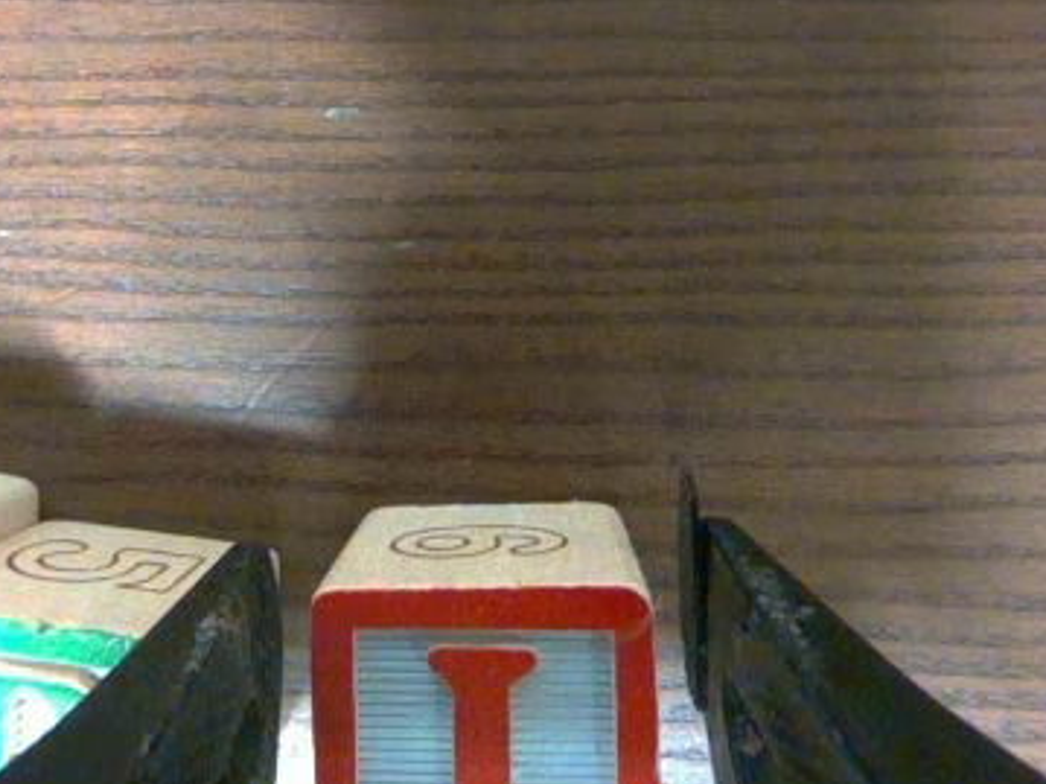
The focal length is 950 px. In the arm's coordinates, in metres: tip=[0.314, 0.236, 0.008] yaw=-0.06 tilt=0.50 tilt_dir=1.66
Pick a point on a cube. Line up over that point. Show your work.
Cube: at (485, 642)
Going straight down, the gripper lands at: (463, 623)
Error right in the picture ≈ 0.003 m
Error up in the picture ≈ 0.002 m
Picture right, in the arm's axes = (cos(yaw), sin(yaw)) = (cos(-0.06), sin(-0.06)) = (0.998, -0.060)
Picture up, in the arm's axes = (-sin(yaw), cos(yaw)) = (0.060, 0.998)
Move = error right · picture right + error up · picture up = 0.003 · (0.998, -0.060) + 0.002 · (0.060, 0.998) = (0.003, 0.002) m
Goal = tip + move = (0.314, 0.236) + (0.003, 0.002) = (0.317, 0.238) m
Length of the move = √(0.003² + 0.002²) = 0.004 m
Lined up before moving (within 0.02 m)? 0.004 < 0.02, so yes
